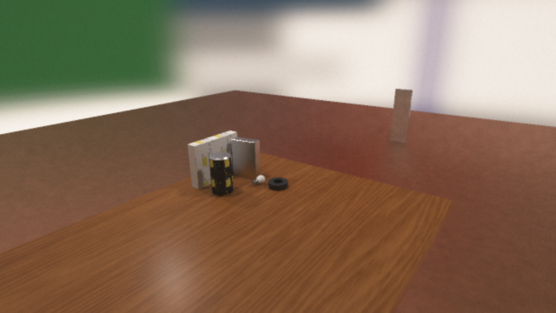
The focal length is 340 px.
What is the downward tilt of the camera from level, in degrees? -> 20°.
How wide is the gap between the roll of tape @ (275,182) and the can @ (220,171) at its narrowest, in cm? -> 11.0cm.
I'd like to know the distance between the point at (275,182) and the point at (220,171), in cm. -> 19.4cm.
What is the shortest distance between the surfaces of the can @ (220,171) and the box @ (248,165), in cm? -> 9.0cm.
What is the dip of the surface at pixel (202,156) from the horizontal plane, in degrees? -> 90°.
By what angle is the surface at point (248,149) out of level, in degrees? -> 90°.
